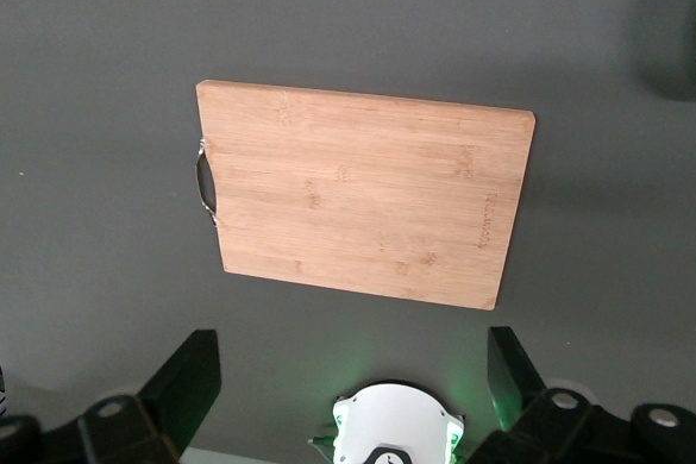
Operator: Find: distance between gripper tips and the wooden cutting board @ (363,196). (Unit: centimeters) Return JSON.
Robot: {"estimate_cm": 32.7}
